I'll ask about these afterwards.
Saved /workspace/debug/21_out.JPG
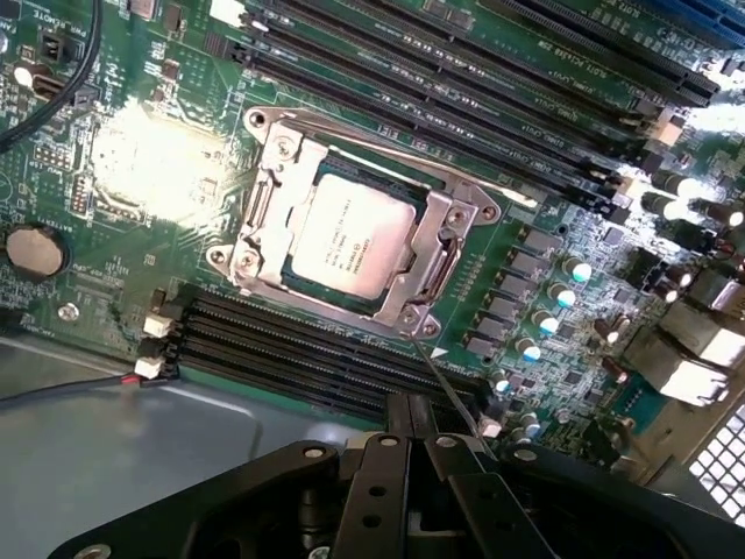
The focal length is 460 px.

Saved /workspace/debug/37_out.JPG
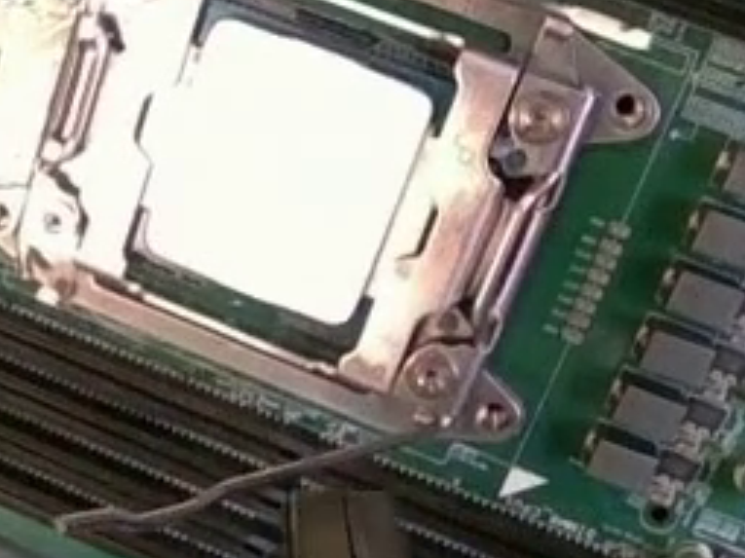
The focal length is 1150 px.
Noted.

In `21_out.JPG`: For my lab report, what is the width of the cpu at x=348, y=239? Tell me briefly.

The breadth of the cpu at x=348, y=239 is about 0.039 m.

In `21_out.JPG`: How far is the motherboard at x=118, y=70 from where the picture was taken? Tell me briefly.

The motherboard at x=118, y=70 appears at a camera distance of 0.156 m.

